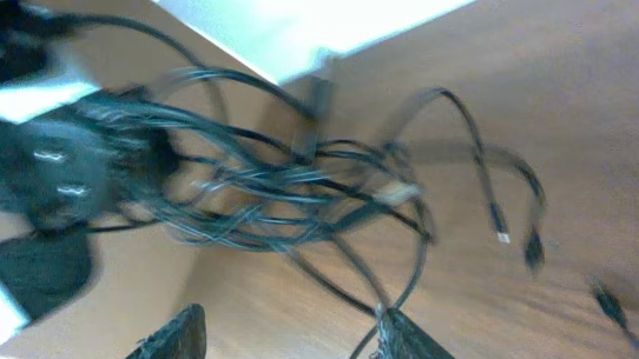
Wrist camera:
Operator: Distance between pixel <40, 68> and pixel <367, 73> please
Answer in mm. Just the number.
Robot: 567
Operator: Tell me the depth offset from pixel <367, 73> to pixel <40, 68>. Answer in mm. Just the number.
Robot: -495
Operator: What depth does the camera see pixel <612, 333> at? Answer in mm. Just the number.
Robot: 274
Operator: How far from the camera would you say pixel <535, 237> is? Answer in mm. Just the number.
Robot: 343
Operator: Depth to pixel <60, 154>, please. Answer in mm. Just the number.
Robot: 190
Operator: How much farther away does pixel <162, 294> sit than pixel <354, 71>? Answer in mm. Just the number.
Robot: 130
